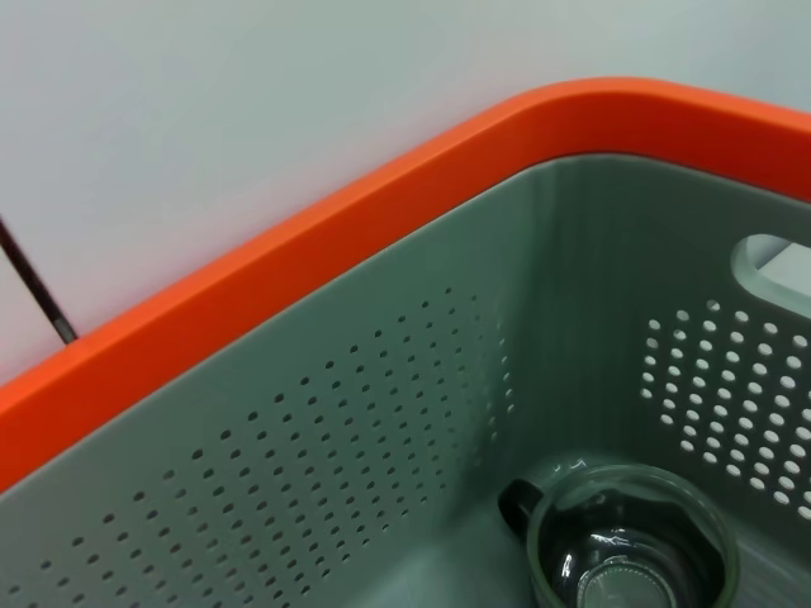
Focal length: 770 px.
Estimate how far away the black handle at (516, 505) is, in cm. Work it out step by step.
True span ≈ 2.1 cm
Endpoints: (509, 525), (526, 481)
Span in the image = √((526 - 509)² + (525 - 481)²) = 47 px
Distance = focal length × true span / span in the image = 770 × 2.1 / 47 = 34.4 cm
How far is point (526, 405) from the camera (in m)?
0.331
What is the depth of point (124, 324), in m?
0.204
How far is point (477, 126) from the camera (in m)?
0.245
